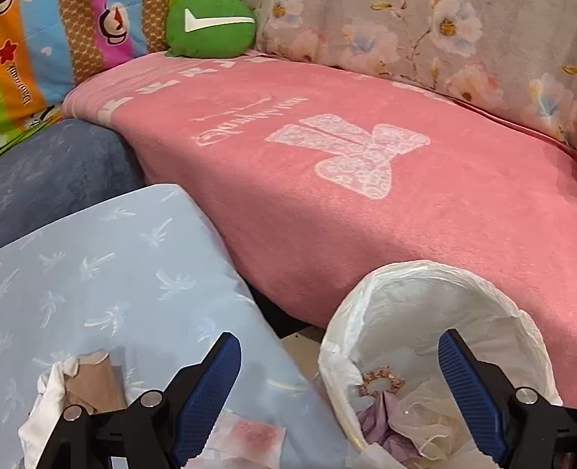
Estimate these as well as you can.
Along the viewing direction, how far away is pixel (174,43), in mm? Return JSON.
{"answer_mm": 942}

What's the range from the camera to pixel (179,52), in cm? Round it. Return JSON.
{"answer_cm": 96}

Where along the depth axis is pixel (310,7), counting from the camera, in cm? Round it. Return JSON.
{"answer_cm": 82}

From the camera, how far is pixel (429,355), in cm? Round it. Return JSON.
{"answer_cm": 39}

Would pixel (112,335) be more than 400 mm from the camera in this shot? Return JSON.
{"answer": false}

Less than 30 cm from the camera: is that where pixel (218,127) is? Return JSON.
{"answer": false}

